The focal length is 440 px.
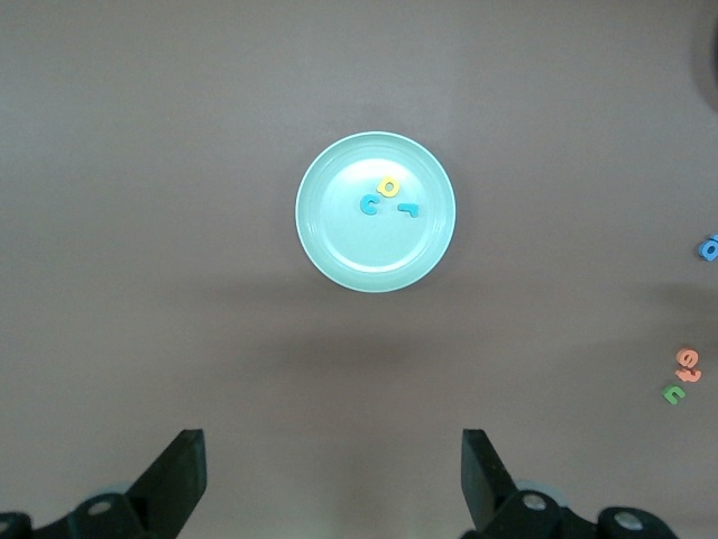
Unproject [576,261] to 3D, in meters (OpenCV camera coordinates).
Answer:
(0.285, -0.018, 0.577)

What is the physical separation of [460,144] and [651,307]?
1.137 feet

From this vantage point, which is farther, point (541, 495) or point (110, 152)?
point (110, 152)

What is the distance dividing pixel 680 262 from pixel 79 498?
91.1 cm

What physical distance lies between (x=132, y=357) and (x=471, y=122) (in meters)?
0.544

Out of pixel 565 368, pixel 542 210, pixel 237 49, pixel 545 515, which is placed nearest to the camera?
pixel 545 515

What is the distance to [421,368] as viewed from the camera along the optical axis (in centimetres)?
60.1

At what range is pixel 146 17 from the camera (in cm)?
51.1

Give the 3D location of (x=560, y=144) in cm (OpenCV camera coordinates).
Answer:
(25.1, -16.5, 54.8)

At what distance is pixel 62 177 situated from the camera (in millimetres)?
543

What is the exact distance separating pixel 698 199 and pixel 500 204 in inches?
10.30

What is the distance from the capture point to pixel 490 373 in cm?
60.4

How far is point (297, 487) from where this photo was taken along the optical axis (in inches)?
24.92

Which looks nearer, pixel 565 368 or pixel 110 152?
pixel 110 152

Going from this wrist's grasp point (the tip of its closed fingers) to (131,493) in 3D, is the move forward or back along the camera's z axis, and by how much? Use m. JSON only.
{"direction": "back", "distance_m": 0.049}

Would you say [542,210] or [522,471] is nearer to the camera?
[542,210]

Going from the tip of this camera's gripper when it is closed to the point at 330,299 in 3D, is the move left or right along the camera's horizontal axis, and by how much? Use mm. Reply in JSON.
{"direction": "left", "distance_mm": 32}

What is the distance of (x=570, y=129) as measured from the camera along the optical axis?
545 mm

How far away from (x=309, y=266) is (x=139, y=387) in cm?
29.3

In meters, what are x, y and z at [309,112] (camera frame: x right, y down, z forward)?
(-0.066, -0.199, 0.535)

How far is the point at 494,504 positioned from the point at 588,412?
0.598 metres

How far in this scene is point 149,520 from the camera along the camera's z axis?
113 millimetres

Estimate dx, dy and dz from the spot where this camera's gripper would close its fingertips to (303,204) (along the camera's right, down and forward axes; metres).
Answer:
(-0.062, -0.148, 0.371)

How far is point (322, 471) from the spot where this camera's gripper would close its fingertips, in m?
0.517

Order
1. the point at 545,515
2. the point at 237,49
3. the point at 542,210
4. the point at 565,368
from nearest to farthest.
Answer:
the point at 545,515
the point at 237,49
the point at 542,210
the point at 565,368

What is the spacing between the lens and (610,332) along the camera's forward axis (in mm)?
597

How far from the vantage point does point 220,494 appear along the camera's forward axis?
633 mm
